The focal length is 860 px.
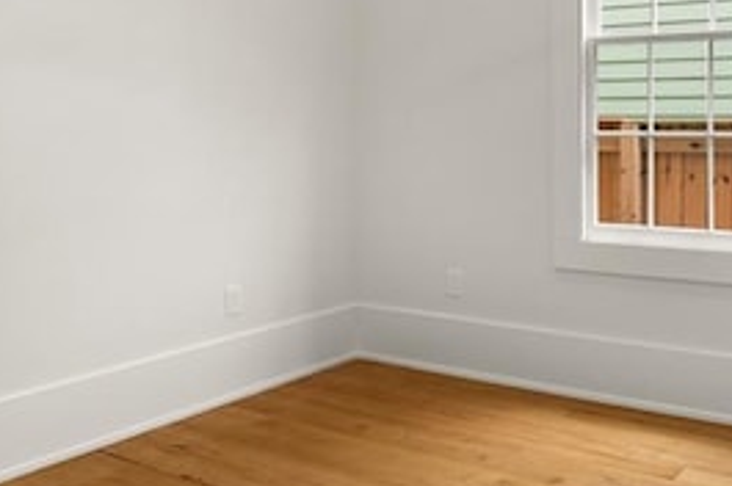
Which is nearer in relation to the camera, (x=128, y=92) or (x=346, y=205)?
(x=128, y=92)

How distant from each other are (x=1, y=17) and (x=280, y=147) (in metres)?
1.37

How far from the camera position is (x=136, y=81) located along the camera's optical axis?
3.57 metres

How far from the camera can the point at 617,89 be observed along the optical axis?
12.0 ft

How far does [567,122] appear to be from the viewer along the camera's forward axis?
3724mm

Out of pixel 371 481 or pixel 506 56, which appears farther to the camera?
pixel 506 56

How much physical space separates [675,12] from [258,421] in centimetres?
242

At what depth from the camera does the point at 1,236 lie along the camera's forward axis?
3234 millimetres

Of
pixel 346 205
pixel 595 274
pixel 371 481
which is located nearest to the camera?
pixel 371 481

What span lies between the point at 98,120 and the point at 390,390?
170 cm

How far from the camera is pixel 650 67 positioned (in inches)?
140

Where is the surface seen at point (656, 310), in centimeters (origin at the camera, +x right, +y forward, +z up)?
(122, 356, -29)

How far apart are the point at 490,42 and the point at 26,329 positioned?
2.21 metres

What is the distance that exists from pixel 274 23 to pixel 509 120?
1190mm

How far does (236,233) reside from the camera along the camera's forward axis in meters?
4.01

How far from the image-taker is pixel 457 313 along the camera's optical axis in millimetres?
4228

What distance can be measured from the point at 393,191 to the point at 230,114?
0.93 m

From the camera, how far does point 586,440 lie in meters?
3.31

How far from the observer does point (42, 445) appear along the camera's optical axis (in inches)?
135

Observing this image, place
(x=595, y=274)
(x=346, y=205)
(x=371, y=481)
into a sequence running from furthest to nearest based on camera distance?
(x=346, y=205) > (x=595, y=274) > (x=371, y=481)

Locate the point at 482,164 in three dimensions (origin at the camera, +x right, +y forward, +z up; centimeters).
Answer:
(56, 405, 37)

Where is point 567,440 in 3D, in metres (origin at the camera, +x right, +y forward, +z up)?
(0.78, 3.32, -0.74)
